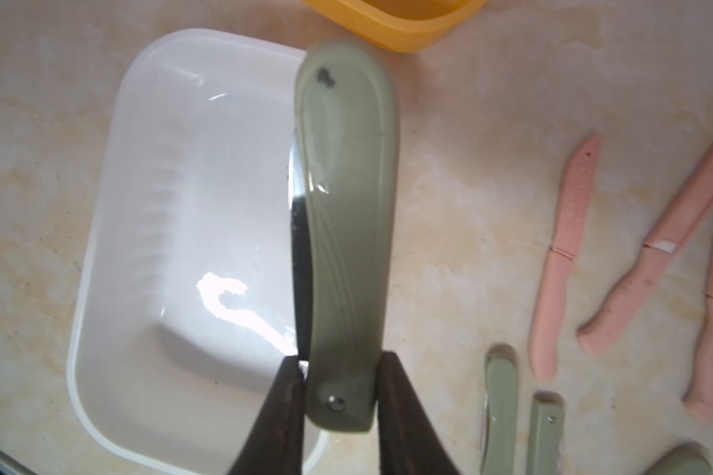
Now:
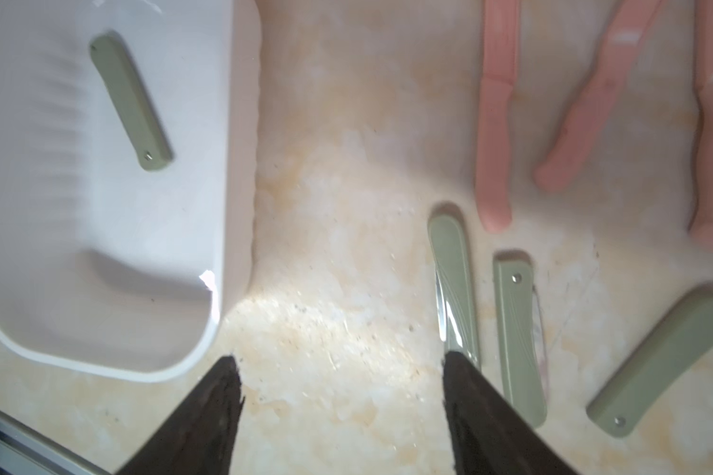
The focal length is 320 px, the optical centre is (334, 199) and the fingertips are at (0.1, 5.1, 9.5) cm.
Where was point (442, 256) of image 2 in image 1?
[496, 391]
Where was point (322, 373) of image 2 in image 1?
[368, 471]
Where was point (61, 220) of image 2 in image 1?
[141, 297]
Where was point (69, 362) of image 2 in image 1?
[143, 459]
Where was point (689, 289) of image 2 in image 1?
[676, 445]
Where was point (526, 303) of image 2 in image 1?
[555, 439]
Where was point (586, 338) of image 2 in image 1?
[594, 471]
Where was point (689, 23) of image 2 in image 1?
[709, 245]
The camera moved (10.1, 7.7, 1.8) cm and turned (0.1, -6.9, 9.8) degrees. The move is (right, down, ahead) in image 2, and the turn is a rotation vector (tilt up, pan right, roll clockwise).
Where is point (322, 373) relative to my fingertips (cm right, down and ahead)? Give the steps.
In image 1: (368, 471)
Lens distortion: small
With the camera's turn undone = (368, 471) rotated by (-0.1, 6.9, -9.8) degrees = (455, 467)
Disparity in x = 455 - 322 = 133 px
Pixels from centre = 455 - 334 = 121 px
Depth = (focal length × move right - pixels from centre × move ahead) / disparity = (320 × 10.1 - 121 × 1.8) / 133 = (3232 - 217.8) / 133 = 3014.2 / 133 = 22.7 cm
Right of the camera ≈ -0.9 cm
Down from the camera ≈ 11.6 cm
From the fingertips = (right, down, depth) - fingertips = (-0.9, 11.6, 22.7) - (0.1, 5.1, 9.5) = (-1.0, 6.5, 13.2) cm
Between the fingers? no
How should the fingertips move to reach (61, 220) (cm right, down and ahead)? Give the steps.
In image 1: (141, 297)
Lens distortion: small
With the camera's turn undone = (141, 297) rotated by (-0.1, 6.9, -9.8) degrees = (208, 318)
Disparity in x = 208 - 61 = 147 px
Pixels from centre = 208 - 334 = -126 px
Depth = (focal length × move right - pixels from centre × move ahead) / disparity = (320 × 10.1 - (-126) × 1.8) / 147 = (3232 - (-226.8)) / 147 = 3458.8 / 147 = 23.5 cm
Right of the camera ≈ -20.1 cm
Down from the camera ≈ 1.4 cm
From the fingertips = (right, down, depth) - fingertips = (-20.1, 1.4, 23.5) - (0.1, 5.1, 9.5) = (-20.2, -3.7, 14.0) cm
Between the fingers? no
